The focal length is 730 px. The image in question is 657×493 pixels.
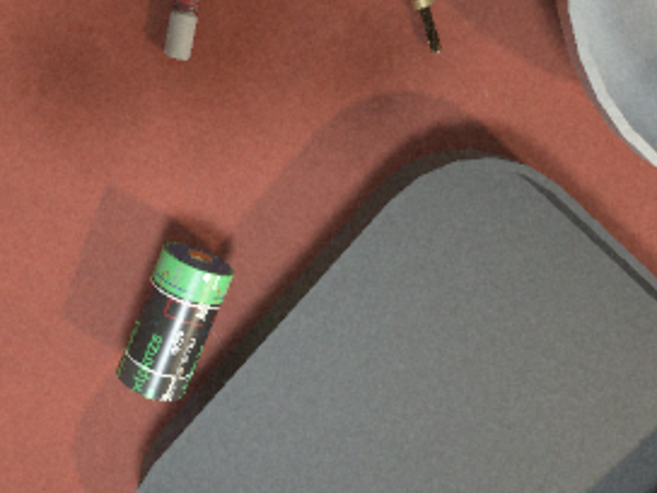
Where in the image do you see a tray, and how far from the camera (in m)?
(457, 397), 0.287 m

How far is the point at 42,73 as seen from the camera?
0.778 ft

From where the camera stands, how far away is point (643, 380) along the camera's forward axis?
297 mm

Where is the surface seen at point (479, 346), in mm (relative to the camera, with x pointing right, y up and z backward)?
(56, -38, -283)

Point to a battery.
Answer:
(175, 322)

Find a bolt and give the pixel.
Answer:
(428,22)

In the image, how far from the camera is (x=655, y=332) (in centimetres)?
29.2

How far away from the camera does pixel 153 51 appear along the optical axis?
0.24m

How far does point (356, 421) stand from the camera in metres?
0.28

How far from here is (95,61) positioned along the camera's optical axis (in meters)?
0.24

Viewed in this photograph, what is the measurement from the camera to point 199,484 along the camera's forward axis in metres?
0.28

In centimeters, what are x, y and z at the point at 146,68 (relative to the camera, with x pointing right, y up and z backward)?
(-6.1, 5.9, -24.2)

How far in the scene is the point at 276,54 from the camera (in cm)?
24.7
